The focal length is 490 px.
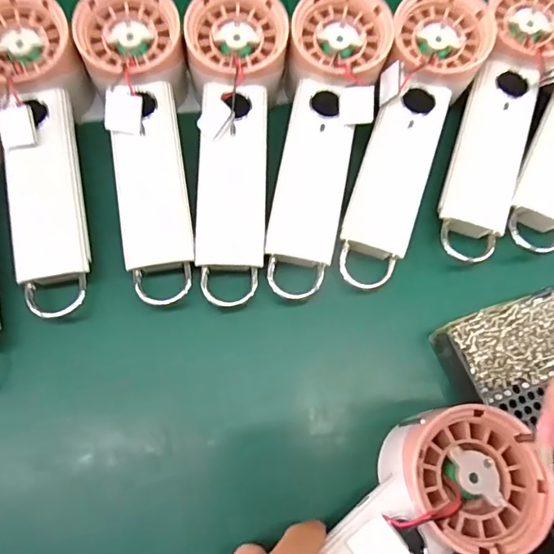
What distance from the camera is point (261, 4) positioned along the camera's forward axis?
30.4 centimetres

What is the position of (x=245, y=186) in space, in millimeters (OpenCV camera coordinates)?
(-20, -55, 299)

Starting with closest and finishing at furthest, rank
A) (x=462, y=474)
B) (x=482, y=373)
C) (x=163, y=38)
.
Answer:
(x=462, y=474) → (x=482, y=373) → (x=163, y=38)

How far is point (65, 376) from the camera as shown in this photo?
0.913ft

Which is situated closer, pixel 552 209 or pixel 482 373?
pixel 482 373

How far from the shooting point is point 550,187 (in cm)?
31.2

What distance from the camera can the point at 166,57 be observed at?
295mm

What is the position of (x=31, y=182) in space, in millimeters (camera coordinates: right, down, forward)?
(-142, -55, 279)

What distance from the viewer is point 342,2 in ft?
1.014

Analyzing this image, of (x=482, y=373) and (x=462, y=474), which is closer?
(x=462, y=474)

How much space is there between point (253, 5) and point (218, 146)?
0.094 m

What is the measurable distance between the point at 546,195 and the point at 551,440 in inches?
8.03

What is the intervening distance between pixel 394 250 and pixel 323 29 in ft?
0.483

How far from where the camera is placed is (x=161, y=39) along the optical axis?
298 mm

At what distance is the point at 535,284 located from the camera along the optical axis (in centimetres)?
30.7

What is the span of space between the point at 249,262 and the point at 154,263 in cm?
5.6

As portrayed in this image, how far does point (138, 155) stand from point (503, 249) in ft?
0.756

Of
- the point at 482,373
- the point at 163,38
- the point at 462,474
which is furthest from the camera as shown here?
the point at 163,38

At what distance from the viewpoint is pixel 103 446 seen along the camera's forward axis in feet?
0.872

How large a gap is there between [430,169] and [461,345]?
0.111 meters

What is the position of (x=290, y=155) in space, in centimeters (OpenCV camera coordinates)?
(0.8, -7.5, 30.3)

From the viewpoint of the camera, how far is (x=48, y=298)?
0.288m
